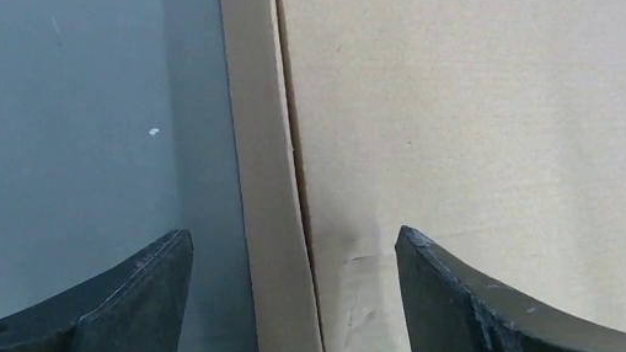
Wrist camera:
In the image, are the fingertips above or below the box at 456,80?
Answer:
below
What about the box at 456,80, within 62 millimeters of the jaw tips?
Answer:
no
